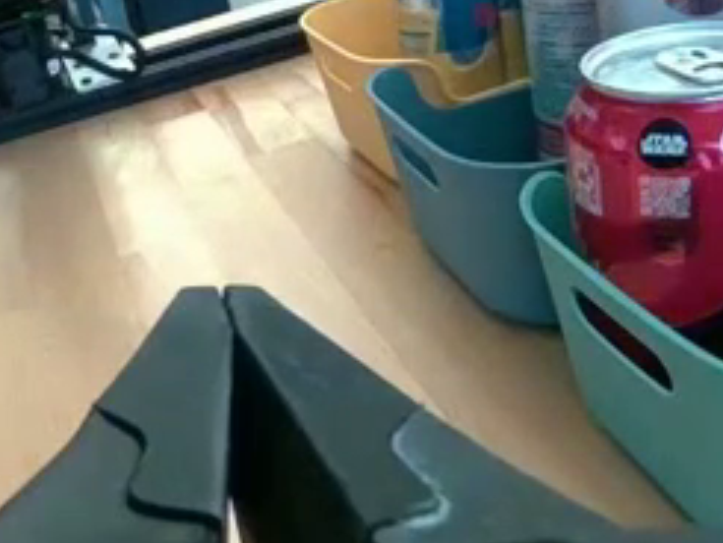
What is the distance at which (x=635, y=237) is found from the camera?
0.989ft

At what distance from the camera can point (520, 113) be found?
0.475 m

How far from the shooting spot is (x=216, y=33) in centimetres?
82.2

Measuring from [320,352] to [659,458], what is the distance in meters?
0.249

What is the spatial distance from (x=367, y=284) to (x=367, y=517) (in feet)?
1.321

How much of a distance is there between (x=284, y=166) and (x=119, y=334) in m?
0.184

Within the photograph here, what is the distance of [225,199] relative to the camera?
0.582 metres

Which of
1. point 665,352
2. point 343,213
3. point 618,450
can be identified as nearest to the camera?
point 665,352

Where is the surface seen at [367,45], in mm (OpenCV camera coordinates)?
(2, -133, 575)

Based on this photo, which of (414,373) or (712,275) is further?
(414,373)

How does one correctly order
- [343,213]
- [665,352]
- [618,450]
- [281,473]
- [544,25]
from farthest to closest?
1. [343,213]
2. [544,25]
3. [618,450]
4. [665,352]
5. [281,473]

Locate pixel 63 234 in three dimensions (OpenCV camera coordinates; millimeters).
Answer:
(-183, -22, 575)

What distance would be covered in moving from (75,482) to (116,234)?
1.692ft

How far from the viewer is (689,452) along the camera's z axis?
29.7cm

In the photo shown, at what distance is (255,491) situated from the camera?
9.3 centimetres

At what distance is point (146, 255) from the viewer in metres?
0.533

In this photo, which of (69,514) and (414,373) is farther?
(414,373)

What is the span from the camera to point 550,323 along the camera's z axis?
1.370ft

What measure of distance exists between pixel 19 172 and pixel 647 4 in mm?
474

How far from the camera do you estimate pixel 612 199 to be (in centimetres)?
29.9

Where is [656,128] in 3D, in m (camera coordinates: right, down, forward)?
(0.078, -0.040, 0.284)

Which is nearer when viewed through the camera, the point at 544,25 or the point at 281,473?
the point at 281,473
